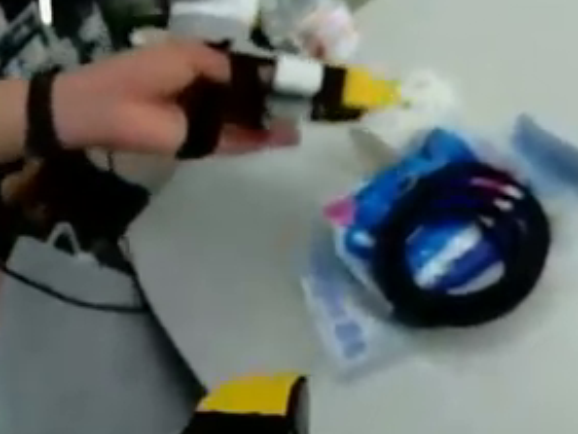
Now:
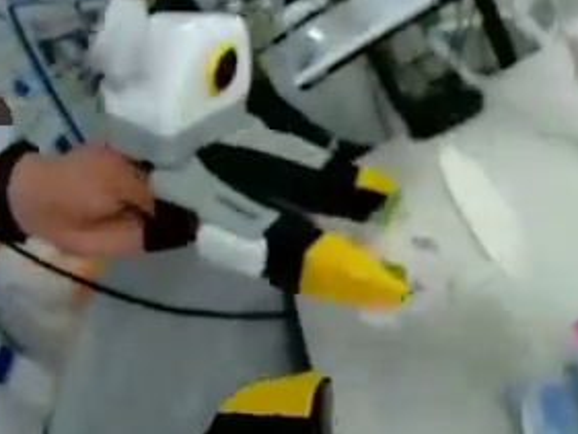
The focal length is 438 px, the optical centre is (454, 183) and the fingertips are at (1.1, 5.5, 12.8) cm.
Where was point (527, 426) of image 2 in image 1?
[303, 283]
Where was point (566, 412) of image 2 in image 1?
[329, 269]
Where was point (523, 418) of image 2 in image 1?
[299, 279]
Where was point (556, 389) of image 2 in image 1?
[319, 255]
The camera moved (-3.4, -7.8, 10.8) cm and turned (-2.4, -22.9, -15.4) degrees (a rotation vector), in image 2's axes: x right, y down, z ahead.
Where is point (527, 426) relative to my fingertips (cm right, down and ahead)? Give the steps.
Same point in image 1: (303, 283)
Lens distortion: too large to triangulate
Depth: about 19.2 cm
Right of the camera: about 3.6 cm
Down from the camera: about 12.1 cm
From the fingertips = (right, down, depth) - fingertips = (3.6, 12.1, 19.2) - (1.1, 5.5, 12.8) = (2.5, 6.6, 6.4) cm
If I closed now, would that point be between the fingertips? no
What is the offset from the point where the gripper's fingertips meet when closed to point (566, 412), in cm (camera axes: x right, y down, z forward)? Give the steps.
Same point in image 1: (329, 269)
Lens distortion: too large to triangulate
Depth: about 19.9 cm
Right of the camera: about 5.8 cm
Down from the camera: about 11.8 cm
From the fingertips = (right, down, depth) - fingertips = (5.8, 11.8, 19.9) - (1.1, 5.5, 12.8) = (4.7, 6.3, 7.1) cm
If I closed now, would that point be between the fingertips? no
